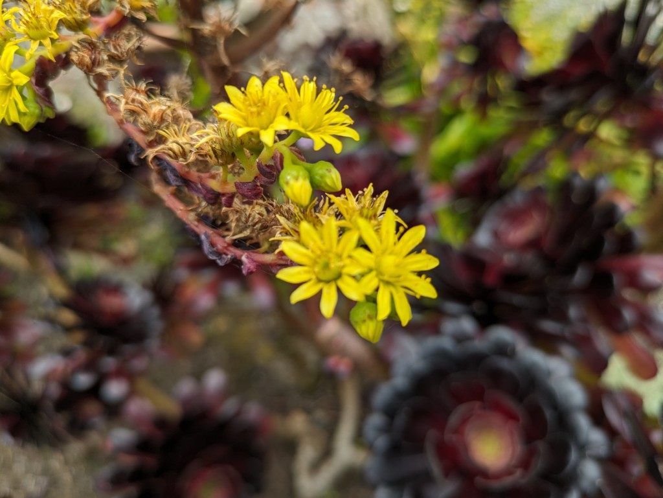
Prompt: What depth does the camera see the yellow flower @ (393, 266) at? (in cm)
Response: 13 centimeters

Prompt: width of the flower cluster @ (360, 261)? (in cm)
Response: 3 centimeters

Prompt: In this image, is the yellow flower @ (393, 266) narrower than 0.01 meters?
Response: nope

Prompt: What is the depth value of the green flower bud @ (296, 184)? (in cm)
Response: 12 centimeters

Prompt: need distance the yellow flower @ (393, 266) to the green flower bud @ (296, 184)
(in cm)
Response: 2 centimeters

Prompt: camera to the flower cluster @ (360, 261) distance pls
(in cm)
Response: 12 centimeters

